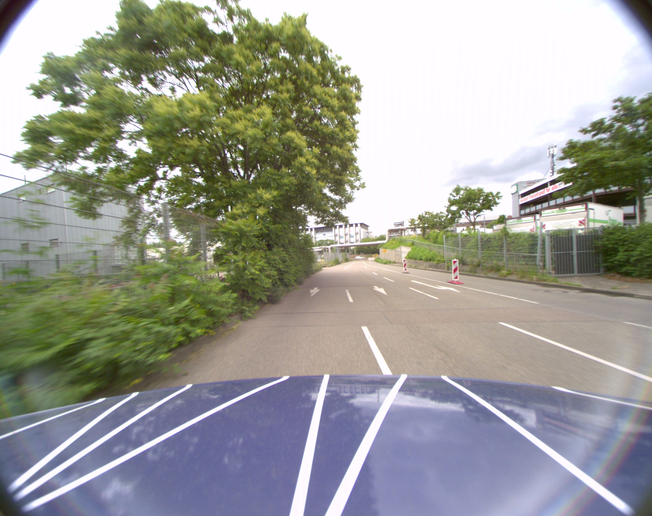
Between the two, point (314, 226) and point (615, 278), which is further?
point (314, 226)

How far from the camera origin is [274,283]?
8353mm

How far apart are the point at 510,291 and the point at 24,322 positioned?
12.2m

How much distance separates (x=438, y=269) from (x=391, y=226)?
5175cm

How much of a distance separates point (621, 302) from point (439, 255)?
16.1 meters

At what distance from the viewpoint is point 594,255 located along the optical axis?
1078cm

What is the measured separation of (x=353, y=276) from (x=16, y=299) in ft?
52.7

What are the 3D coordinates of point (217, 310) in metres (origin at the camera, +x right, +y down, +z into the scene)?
(-2.25, 1.02, 4.69)

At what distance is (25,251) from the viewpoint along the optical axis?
2306 millimetres

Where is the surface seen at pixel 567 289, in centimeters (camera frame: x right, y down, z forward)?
(995, 118, 947)

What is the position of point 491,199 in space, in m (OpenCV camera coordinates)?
(17.47, -6.49, 24.29)

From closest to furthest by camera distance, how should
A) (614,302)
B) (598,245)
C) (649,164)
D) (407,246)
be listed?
(614,302) → (649,164) → (598,245) → (407,246)

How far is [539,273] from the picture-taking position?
11.1m

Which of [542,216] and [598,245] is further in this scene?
[542,216]

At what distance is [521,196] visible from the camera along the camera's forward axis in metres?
67.3

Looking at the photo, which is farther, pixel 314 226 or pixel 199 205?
pixel 314 226

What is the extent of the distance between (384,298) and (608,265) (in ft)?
36.1

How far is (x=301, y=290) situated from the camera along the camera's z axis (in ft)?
40.5

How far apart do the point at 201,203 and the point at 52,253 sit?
259 inches

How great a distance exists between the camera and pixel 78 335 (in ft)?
7.65

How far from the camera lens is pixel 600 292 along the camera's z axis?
8306mm

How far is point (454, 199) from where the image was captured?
2561 cm

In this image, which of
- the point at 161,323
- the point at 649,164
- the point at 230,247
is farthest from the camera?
the point at 649,164
